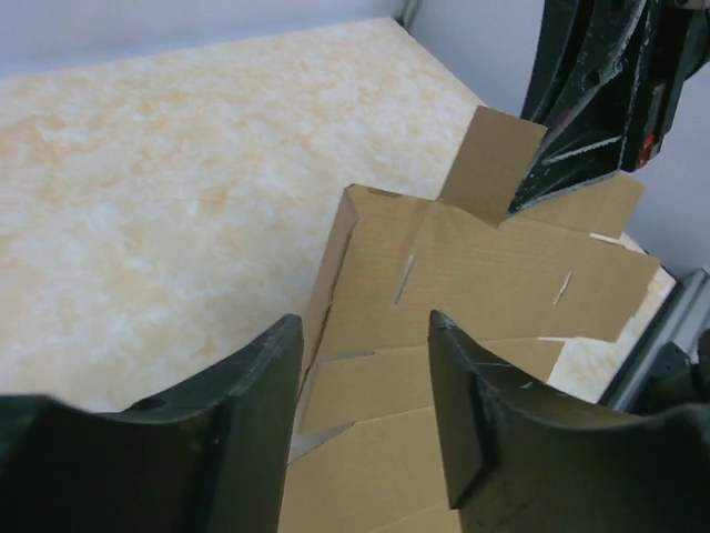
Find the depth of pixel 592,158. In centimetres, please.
24.6 centimetres from the camera.
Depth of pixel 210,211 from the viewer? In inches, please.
Its depth is about 18.8 inches.
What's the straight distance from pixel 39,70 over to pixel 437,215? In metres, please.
Around 0.550 metres.
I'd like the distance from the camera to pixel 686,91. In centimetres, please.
Around 62.6 centimetres.
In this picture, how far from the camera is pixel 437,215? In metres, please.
I'd say 0.212 metres.
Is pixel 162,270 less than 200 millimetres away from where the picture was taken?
No.
